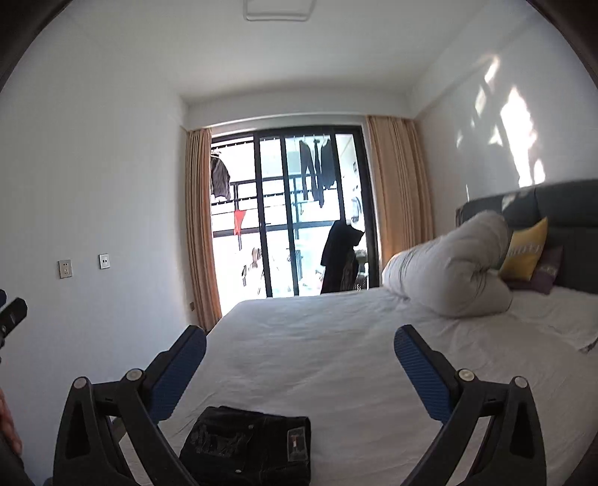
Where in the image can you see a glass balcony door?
(299, 217)

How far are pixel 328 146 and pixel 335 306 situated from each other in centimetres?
225.7

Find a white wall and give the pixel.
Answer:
(93, 206)

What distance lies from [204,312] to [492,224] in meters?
3.02

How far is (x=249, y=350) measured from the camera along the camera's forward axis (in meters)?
0.77

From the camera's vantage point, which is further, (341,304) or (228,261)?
(228,261)

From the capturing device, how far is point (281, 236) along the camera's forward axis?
299.4 cm

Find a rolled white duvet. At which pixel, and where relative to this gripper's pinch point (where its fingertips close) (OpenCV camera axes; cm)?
[449, 269], offset (60.7, 0.8, 66.0)

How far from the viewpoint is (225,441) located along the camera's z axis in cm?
32.1

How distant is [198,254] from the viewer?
8.607ft

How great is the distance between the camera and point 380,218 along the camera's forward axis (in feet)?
8.26

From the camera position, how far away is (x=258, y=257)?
3.11 m

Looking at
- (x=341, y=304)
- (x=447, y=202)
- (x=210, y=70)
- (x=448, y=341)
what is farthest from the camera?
(x=447, y=202)

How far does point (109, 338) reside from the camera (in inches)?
46.22

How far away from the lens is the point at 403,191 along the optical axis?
7.810 ft

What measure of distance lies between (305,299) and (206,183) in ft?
6.34

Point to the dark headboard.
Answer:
(561, 224)

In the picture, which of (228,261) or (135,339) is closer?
(135,339)

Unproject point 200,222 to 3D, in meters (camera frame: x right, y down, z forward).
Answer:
(-1.182, -0.434, 2.564)

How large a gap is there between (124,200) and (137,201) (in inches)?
7.30

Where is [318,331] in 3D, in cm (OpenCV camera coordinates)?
(8.3, 30.1, 91.6)
